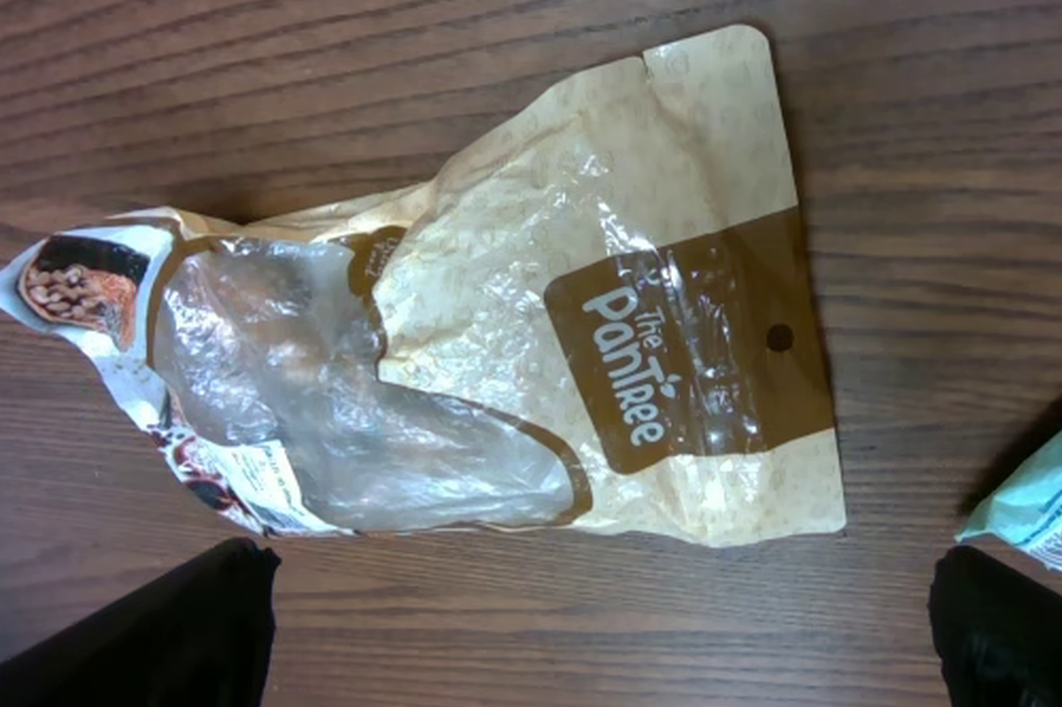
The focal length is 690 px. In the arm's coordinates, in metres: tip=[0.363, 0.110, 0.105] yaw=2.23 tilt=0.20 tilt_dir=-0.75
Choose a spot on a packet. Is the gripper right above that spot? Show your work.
Packet: at (502, 347)
Where the gripper would land: (688, 310)
Error right in the image: about -0.046 m
Error up in the image: about -0.010 m
Image right, in the arm's axes = (cos(yaw), sin(yaw)) = (cos(2.23), sin(2.23)) = (-0.612, 0.790)
Image up, in the arm's axes = (-sin(yaw), cos(yaw)) = (-0.790, -0.612)
Move = error right * image right + error up * image up = -0.046 * (-0.612, 0.790) + (-0.010) * (-0.790, -0.612) = (0.036, -0.030) m
Target = tip + move = (0.363, 0.110) + (0.036, -0.030) = (0.399, 0.080) m
Length of the move = sqrt(0.036^2 + (-0.030)^2) = 0.047 m
Lined up (within 0.02 m)? 0.047 >= 0.02, so no
